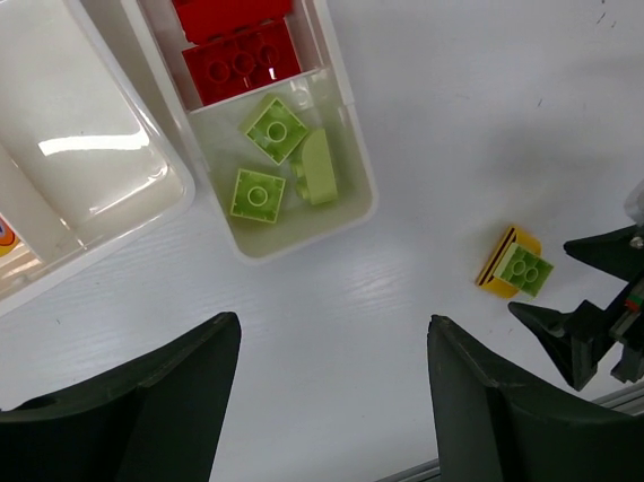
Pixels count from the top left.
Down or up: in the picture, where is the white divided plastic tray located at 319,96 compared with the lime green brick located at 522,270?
up

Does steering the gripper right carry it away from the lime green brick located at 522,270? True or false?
false

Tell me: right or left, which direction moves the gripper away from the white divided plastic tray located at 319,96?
right

